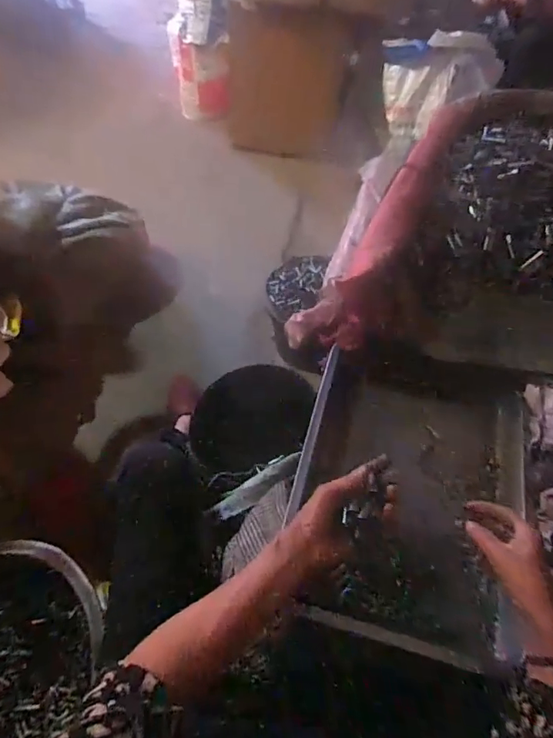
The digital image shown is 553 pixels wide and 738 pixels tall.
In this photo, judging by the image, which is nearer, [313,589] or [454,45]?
[313,589]

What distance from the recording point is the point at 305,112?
1869mm

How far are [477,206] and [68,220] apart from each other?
88.3cm

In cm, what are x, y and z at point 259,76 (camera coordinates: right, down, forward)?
(-6.2, -109.9, 182.1)

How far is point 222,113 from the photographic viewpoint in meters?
1.981

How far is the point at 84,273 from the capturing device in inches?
46.51

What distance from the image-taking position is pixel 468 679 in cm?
46.8

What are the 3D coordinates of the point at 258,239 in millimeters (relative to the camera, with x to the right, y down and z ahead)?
(-82, -587, 2203)

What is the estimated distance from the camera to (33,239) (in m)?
1.055

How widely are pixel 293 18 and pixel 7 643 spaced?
1.931 m

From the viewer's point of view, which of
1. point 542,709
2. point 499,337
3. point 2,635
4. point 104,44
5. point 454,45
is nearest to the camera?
point 542,709

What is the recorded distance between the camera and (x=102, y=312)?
1.228m

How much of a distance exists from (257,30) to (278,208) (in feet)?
2.103

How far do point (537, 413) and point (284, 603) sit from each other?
1.374ft

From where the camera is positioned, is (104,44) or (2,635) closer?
(2,635)

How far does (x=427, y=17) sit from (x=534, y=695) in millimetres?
1695

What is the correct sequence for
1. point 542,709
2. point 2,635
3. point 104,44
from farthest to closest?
point 104,44 → point 2,635 → point 542,709

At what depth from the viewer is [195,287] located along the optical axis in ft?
4.595

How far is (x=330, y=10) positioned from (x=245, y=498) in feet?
5.420

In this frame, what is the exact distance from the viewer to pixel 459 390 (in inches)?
28.69

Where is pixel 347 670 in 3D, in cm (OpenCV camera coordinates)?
(7.2, 30.3, 48.7)

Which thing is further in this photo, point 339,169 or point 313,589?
point 339,169

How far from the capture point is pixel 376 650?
493mm
